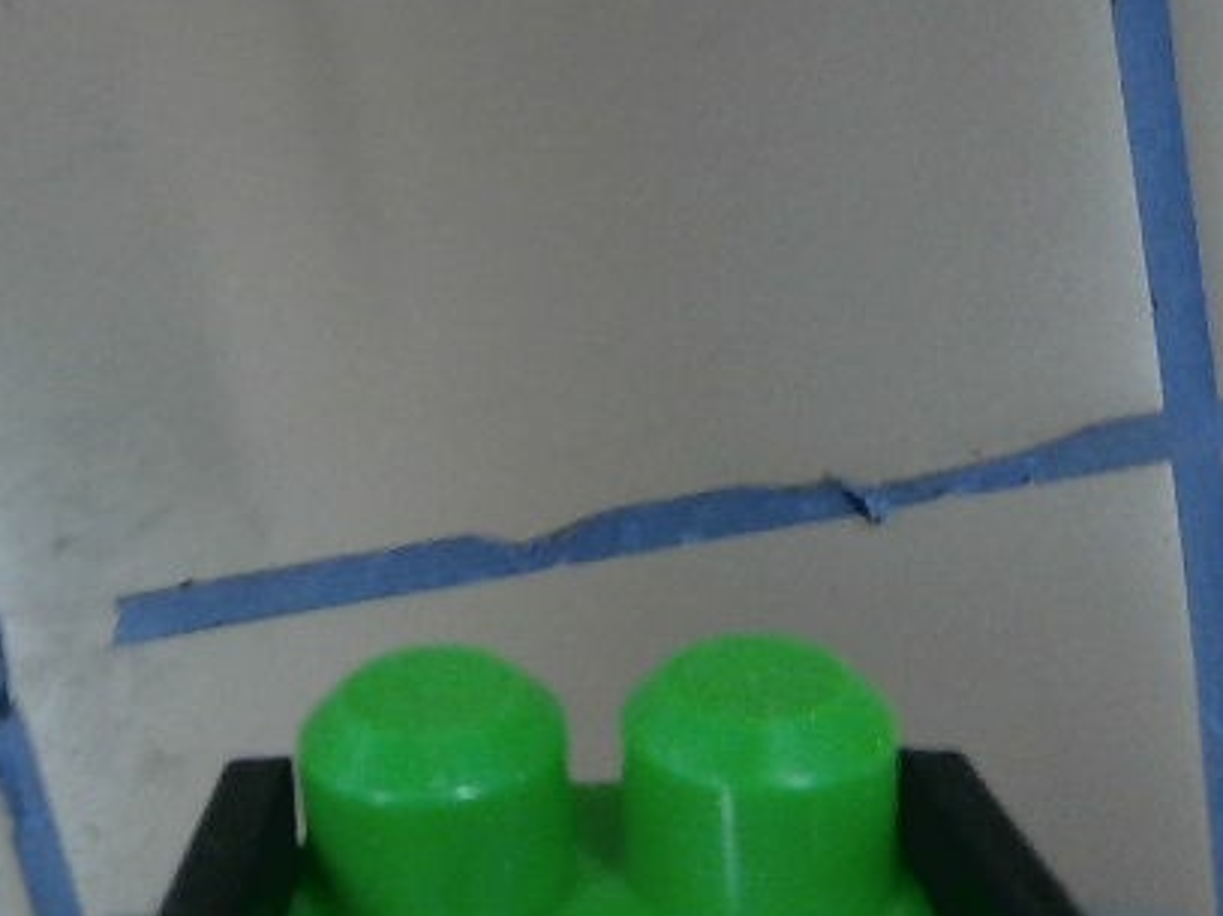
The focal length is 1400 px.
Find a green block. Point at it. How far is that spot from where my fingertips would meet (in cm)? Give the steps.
Where the fingertips would meet: pixel (589, 824), depth ≈ 16.0 cm
Green block: pixel (725, 893), depth ≈ 12.4 cm
Forward = object depth − fingertip depth = 12.4 − 16.0 = -3.6 cm
Right of the fingertips ≈ 0.9 cm
Down from the fingertips ≈ -0.7 cm
Total distance = √(forward² + right² + down²) = √((-3.6)² + 0.9² + (-0.7)²) = 3.8 cm
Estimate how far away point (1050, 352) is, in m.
0.262
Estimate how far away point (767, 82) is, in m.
0.253
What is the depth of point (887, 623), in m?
0.273
